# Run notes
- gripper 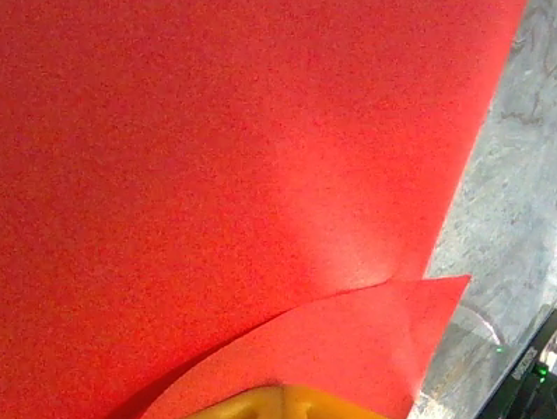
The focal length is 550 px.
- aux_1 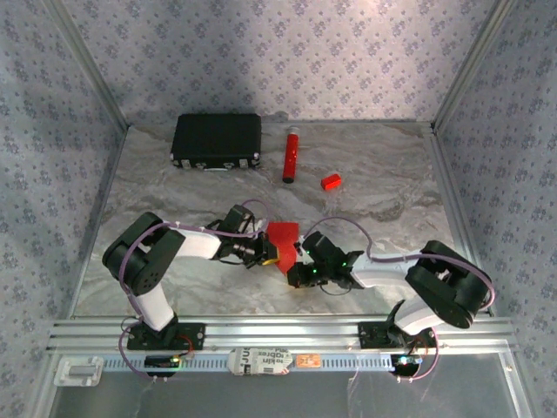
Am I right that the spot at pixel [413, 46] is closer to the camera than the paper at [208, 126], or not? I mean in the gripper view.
No.
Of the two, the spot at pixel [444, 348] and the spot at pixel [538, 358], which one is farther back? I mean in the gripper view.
The spot at pixel [538, 358].
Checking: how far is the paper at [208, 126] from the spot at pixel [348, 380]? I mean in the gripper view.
2.9 inches.
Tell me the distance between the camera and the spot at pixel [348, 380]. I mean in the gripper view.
4.5 inches.
